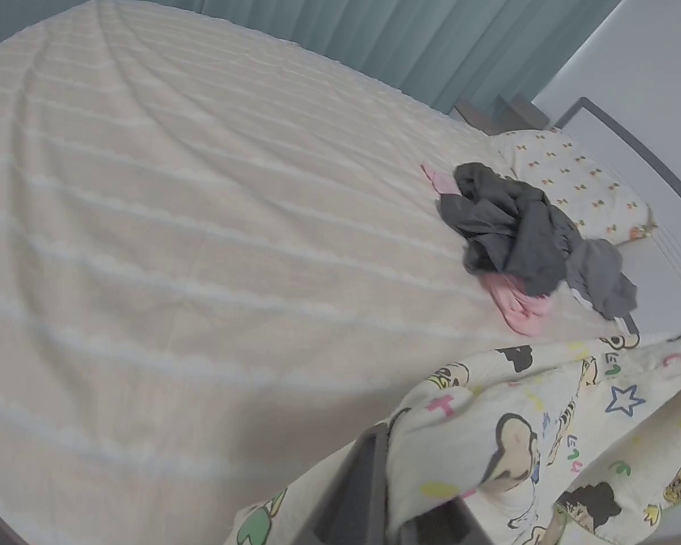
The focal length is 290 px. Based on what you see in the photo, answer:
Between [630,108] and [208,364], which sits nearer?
[208,364]

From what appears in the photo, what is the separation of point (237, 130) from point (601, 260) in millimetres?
926

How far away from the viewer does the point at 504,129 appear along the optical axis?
1341 millimetres

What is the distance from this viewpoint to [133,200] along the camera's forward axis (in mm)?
299

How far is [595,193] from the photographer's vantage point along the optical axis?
2.516 ft

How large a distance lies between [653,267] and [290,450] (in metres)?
1.169

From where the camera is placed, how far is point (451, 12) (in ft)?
3.189

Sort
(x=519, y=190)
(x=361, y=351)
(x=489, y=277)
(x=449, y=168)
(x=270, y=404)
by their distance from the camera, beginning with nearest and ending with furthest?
(x=270, y=404), (x=361, y=351), (x=489, y=277), (x=519, y=190), (x=449, y=168)

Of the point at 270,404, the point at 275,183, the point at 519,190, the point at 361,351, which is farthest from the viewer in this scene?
the point at 519,190

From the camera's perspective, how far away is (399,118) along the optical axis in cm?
78.8

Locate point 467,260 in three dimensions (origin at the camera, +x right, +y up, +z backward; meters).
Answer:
(0.215, 0.022, -0.469)

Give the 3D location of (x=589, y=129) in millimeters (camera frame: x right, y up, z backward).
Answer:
(1067, 649, -928)

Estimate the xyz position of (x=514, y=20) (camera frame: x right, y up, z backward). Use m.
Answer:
(0.784, 1.242, -0.986)

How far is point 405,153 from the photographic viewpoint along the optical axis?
0.648 meters

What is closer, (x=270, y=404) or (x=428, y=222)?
(x=270, y=404)

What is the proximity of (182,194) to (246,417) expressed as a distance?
0.850ft

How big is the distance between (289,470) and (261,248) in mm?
227

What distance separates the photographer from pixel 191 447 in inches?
7.66

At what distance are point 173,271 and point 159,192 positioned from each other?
0.115 meters

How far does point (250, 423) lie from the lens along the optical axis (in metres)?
0.222

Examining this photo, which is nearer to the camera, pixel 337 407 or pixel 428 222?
pixel 337 407

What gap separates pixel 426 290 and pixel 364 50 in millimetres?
1261

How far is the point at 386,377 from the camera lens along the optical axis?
29.3 cm
